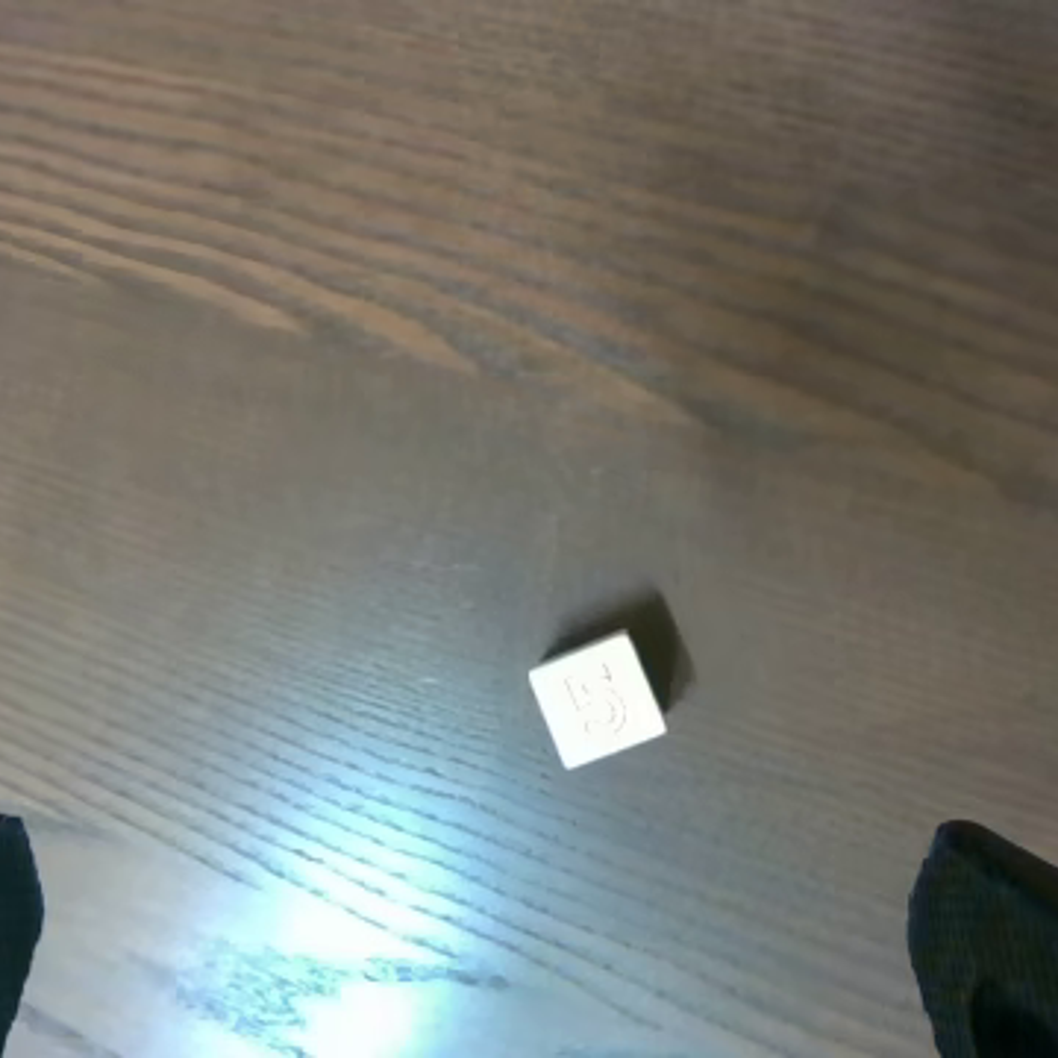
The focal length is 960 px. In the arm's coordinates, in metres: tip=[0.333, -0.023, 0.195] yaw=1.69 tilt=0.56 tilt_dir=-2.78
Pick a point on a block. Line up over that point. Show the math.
Block: pixel (598, 703)
Spot straight below the gripper: (556, 702)
Error right in the image ≈ 0.012 m
Error up in the image ≈ 0.000 m
Image right, in the arm's axes = (cos(yaw), sin(yaw)) = (cos(1.69), sin(1.69)) = (-0.119, 0.993)
Image up, in the arm's axes = (-sin(yaw), cos(yaw)) = (-0.993, -0.119)
Move = error right × image right + error up × image up = 0.012 × (-0.119, 0.993) + 0.000 × (-0.993, -0.119) = (-0.001, 0.012) m
New position = tip + move = (0.333, -0.023) + (-0.001, 0.012) = (0.332, -0.011) m
Distance to move = √((-0.001)² + 0.012²) = 0.012 m
Already lined up (within 0.02 m)? 0.012 < 0.02, so yes
